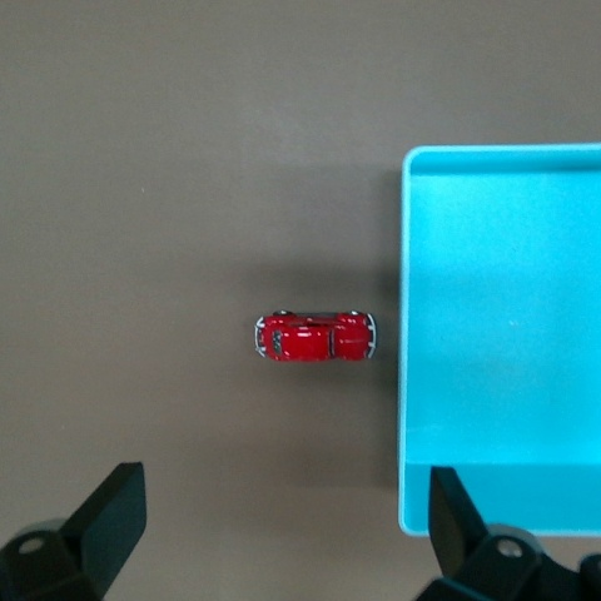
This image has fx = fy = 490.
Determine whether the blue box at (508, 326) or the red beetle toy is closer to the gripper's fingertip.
the red beetle toy
